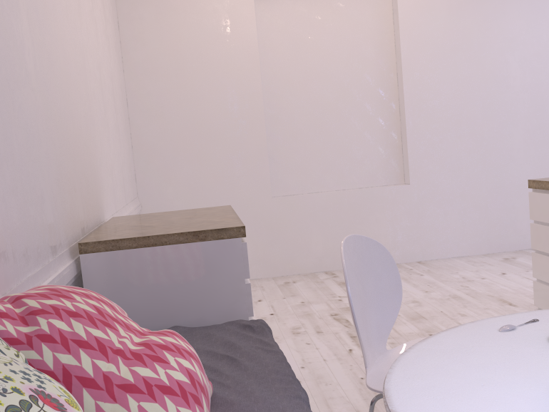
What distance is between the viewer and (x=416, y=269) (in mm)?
5399

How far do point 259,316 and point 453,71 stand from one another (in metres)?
2.86

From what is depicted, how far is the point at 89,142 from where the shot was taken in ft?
10.4

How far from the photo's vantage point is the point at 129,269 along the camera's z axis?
8.02 ft

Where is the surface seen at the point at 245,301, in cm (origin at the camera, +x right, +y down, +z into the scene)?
(-12, 38, 251)

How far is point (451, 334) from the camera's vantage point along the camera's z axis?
161cm

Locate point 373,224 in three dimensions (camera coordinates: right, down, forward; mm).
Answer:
(872, 168, 5658)

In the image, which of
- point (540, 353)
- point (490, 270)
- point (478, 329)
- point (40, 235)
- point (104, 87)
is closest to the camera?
point (540, 353)

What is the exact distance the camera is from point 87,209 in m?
2.93

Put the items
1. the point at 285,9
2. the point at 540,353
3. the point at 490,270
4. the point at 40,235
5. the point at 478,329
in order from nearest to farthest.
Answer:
the point at 540,353
the point at 478,329
the point at 40,235
the point at 490,270
the point at 285,9

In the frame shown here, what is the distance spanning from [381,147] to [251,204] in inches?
50.7

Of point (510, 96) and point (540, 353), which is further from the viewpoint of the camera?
point (510, 96)

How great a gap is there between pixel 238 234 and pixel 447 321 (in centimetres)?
190

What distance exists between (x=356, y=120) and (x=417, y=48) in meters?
0.79

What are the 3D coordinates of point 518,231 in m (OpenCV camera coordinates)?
(2.20, 0.23, 5.83)

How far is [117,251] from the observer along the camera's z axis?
7.99ft

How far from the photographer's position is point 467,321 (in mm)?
3820

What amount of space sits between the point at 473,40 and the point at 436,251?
1874 millimetres

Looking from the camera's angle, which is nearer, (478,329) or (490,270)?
(478,329)

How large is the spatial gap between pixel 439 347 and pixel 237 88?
417 cm

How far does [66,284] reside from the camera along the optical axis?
2.28m

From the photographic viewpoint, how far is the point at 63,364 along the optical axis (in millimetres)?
1174

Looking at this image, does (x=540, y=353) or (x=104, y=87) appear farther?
(x=104, y=87)
